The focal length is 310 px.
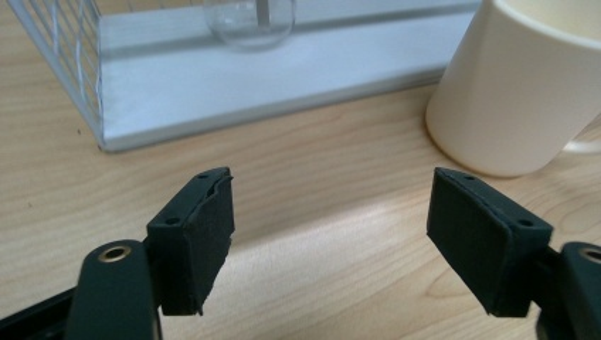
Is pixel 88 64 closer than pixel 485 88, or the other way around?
pixel 485 88

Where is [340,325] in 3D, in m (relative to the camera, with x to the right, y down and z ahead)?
(0.018, 0.070, 0.138)

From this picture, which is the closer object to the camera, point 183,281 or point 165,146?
point 183,281

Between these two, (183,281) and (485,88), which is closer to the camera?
(183,281)

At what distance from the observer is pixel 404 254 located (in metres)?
0.162

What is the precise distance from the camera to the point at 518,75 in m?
0.149

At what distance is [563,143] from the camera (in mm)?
178

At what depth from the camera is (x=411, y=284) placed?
0.500 ft

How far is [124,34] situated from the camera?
0.799 feet

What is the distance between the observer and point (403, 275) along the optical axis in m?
0.155

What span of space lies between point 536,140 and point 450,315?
0.109 metres

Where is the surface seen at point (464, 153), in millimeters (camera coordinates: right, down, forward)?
(105, -11, 196)

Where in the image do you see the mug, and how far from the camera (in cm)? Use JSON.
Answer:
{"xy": [522, 85], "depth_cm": 15.1}

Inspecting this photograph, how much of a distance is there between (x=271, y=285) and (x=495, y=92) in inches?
6.01

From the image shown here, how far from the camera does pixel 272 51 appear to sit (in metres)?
0.241

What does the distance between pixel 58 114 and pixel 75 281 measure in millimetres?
125

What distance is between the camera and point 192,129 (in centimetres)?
19.7

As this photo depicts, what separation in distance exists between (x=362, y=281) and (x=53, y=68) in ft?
0.578
